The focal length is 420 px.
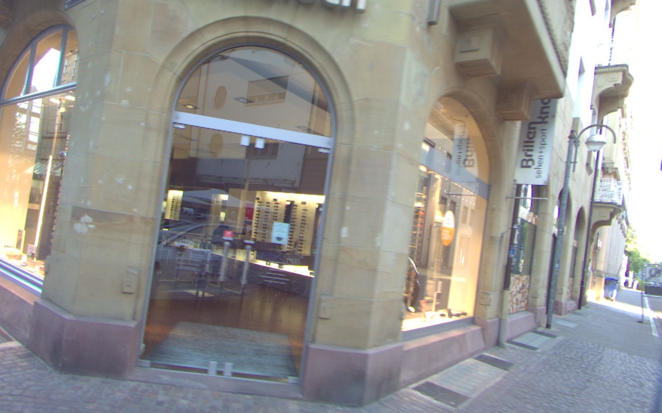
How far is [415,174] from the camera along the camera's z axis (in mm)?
4270

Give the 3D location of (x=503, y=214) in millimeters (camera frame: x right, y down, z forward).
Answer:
(2800, 135, 7034)

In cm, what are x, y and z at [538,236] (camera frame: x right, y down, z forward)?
(495, 70, 1034)

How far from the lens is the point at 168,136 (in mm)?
3714

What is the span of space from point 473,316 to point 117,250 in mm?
5591

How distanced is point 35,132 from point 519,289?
31.7ft

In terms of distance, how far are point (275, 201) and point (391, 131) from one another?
661cm

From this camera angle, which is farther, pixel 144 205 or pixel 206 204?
pixel 206 204

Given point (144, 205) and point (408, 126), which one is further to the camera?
point (408, 126)

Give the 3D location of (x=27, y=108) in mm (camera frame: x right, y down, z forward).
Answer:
(-4625, -1434, 6221)

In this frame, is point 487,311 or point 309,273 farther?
point 309,273

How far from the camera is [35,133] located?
6.32 meters

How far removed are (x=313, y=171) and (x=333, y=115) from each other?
5601 mm

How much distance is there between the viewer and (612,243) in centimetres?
3071

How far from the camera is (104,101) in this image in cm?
348

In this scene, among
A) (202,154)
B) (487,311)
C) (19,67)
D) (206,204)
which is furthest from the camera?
(206,204)

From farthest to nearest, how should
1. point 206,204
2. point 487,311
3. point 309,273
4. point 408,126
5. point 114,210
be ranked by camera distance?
point 206,204
point 309,273
point 487,311
point 408,126
point 114,210

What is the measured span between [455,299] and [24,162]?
7.23 m

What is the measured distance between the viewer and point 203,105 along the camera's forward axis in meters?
6.46

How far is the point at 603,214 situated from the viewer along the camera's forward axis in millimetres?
17375

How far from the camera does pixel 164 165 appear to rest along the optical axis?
370 cm

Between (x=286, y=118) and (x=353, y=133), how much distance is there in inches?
116

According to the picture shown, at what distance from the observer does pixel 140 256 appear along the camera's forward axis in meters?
3.51
